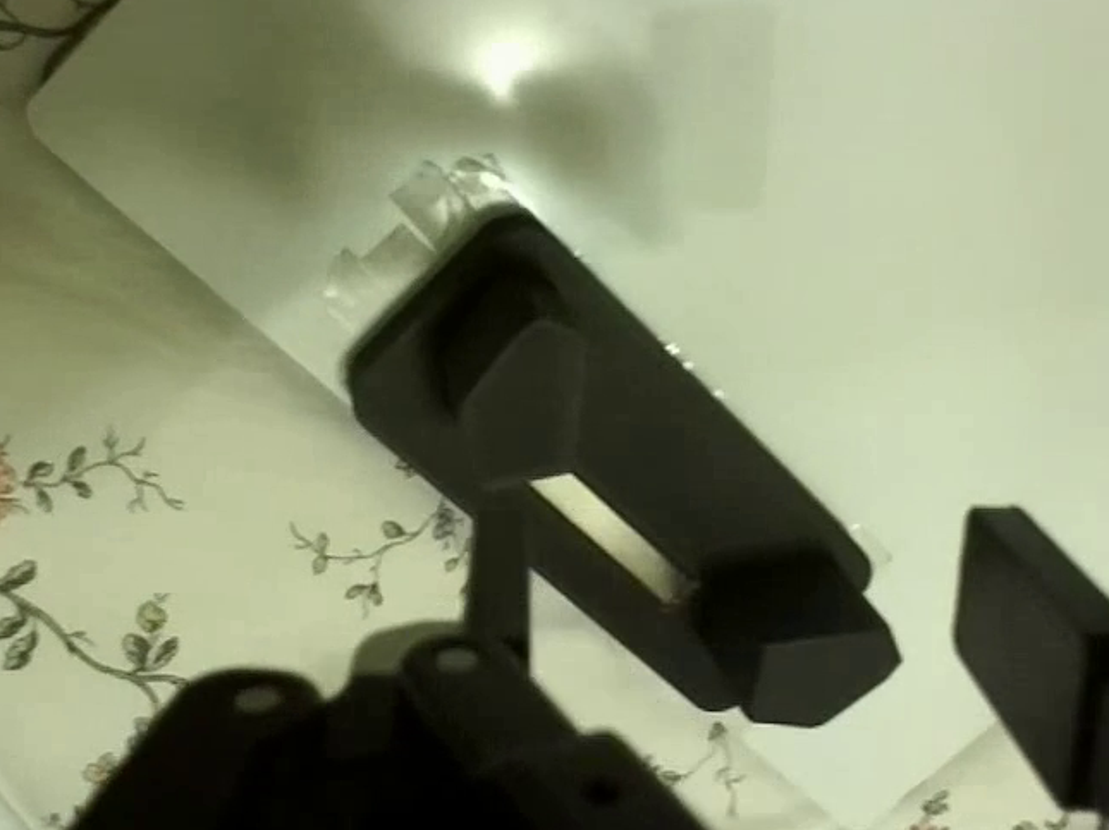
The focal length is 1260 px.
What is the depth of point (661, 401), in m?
0.308
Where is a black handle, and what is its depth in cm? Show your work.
Location: (623, 482)
Edge pixels: (414, 287), (843, 706)
Span in pixels = sqrt((843 - 414)**2 + (706 - 287)**2) = 600 px
Physical span ~ 14.8 cm
Distance = focal length * physical span / span in pixels = 1260 * 14.8 / 600 = 31.1 cm
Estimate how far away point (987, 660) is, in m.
0.157
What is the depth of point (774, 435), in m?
0.333
